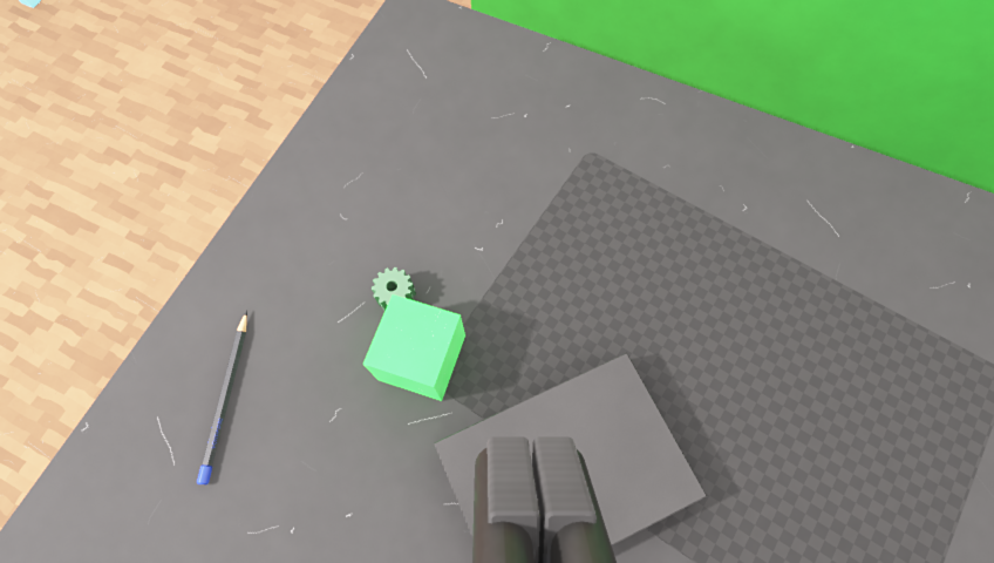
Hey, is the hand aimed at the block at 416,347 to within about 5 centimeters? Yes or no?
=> No
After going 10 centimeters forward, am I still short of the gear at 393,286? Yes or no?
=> Yes
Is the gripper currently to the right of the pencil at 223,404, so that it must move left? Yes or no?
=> Yes
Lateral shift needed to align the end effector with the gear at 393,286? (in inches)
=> Left by 3.1 inches
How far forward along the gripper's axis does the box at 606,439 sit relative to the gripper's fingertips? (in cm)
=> 25.2 centimeters
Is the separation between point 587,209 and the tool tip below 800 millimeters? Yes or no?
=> Yes
